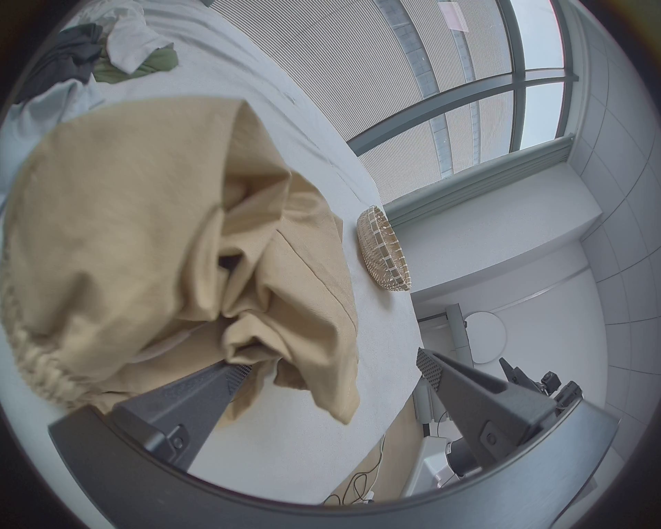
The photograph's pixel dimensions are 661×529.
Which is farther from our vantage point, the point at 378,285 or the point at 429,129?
the point at 429,129

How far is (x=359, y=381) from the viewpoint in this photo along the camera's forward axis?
0.918 ft

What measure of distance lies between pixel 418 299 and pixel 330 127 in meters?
2.13

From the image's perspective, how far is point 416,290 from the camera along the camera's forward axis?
177.8 cm

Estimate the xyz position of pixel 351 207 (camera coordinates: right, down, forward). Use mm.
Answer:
(71, -187, 563)

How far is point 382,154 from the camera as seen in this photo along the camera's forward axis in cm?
124.6

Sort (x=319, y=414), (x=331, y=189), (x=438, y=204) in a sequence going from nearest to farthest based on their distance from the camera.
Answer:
(x=319, y=414)
(x=331, y=189)
(x=438, y=204)

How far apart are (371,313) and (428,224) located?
1.81m

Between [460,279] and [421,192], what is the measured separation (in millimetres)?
1006

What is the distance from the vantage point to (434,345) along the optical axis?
2.05 meters

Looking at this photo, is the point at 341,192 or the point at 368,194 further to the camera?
the point at 368,194

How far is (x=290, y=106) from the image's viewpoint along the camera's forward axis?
0.44m

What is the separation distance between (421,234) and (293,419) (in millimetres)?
2047

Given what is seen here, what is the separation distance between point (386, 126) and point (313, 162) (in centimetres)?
105.8

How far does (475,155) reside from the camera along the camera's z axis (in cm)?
121.6

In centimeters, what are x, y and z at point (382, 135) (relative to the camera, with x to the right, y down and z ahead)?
(37.4, -92.4, 107.6)

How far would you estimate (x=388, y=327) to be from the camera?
0.46 meters

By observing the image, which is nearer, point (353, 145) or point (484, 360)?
point (353, 145)

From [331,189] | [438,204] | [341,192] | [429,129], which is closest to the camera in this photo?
[331,189]

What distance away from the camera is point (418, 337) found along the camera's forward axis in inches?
30.75

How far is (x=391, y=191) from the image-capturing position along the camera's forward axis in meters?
1.61

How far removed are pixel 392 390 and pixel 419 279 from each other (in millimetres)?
1626

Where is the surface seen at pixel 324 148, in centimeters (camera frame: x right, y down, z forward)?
(-1.9, -41.0, 56.0)
